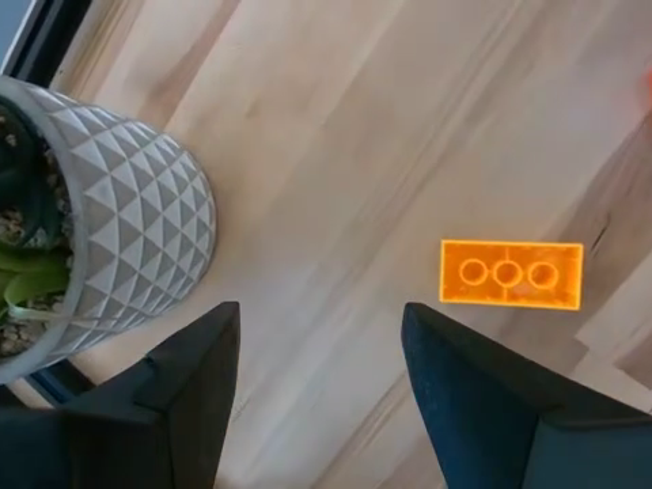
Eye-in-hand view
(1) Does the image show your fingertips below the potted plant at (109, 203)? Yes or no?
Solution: Yes.
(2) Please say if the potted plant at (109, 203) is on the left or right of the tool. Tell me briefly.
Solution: Confirmed: left.
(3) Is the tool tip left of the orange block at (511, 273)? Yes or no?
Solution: yes
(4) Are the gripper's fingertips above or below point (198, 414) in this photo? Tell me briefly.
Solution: In the photo, the gripper's fingertips are above point (198, 414).
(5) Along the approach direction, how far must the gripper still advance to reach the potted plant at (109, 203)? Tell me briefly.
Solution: It's 7.0 cm.
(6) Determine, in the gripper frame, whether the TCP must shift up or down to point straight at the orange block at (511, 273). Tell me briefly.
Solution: Go down.
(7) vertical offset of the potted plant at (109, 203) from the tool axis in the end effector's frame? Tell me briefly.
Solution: 1.4 cm up.
